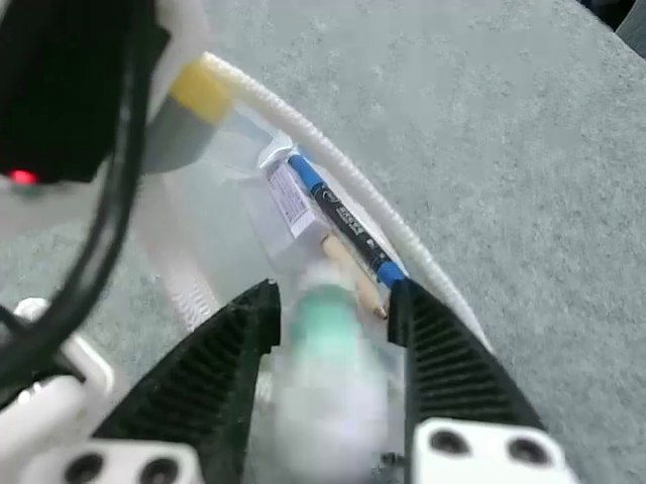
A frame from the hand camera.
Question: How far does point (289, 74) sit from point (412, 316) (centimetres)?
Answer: 30.1 cm

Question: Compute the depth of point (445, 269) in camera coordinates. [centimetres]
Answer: 30.8 cm

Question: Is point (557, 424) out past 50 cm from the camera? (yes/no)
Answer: no

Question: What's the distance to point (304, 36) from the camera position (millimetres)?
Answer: 394 mm

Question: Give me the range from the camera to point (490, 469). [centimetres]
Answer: 7.1 cm

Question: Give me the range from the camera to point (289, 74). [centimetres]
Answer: 37.4 cm

